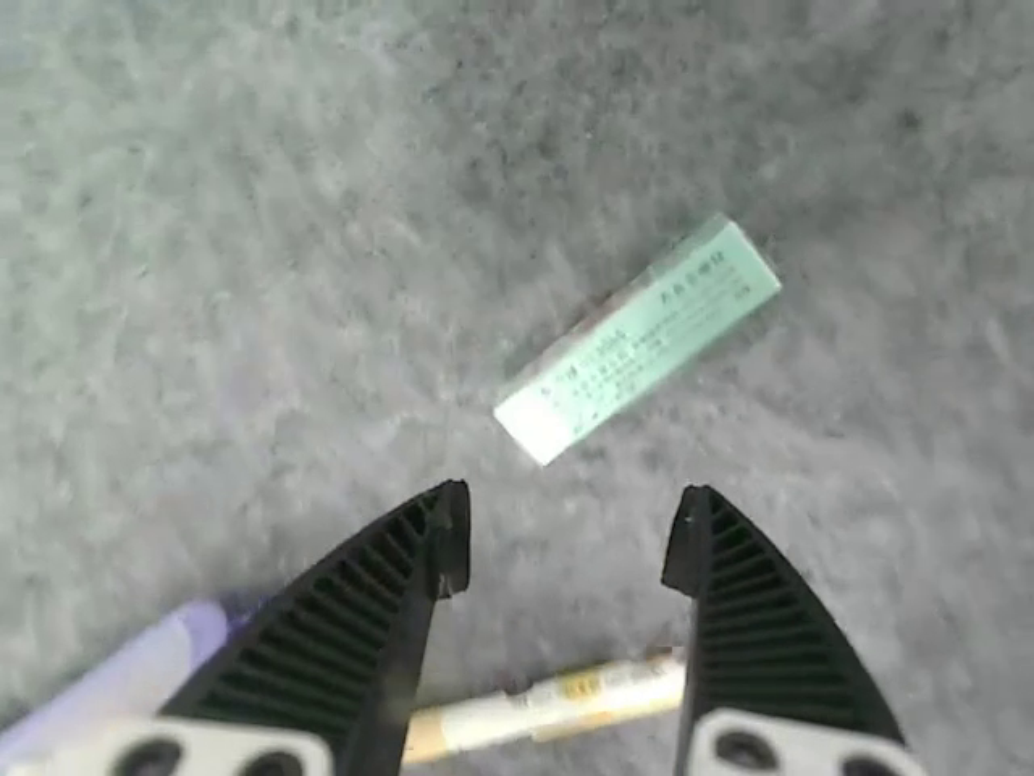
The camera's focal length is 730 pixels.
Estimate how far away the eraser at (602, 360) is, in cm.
14.2
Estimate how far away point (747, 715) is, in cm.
8.0
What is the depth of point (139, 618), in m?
0.19
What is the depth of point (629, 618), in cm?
17.5
